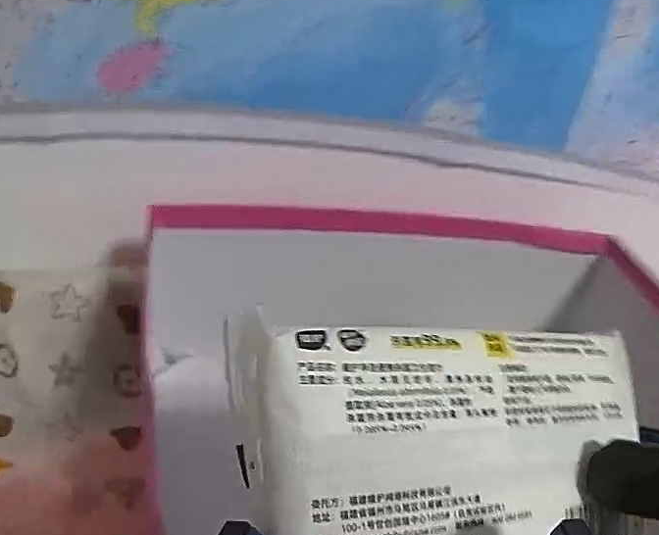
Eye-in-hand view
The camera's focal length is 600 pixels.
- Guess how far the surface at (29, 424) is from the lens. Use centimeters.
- approx. 30.5 cm
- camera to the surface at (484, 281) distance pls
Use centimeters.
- approx. 36.9 cm
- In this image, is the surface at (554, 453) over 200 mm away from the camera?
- no
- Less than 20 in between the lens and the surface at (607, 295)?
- yes
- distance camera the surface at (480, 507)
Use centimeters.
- approx. 12.4 cm
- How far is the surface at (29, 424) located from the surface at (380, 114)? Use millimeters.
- approx. 265 mm
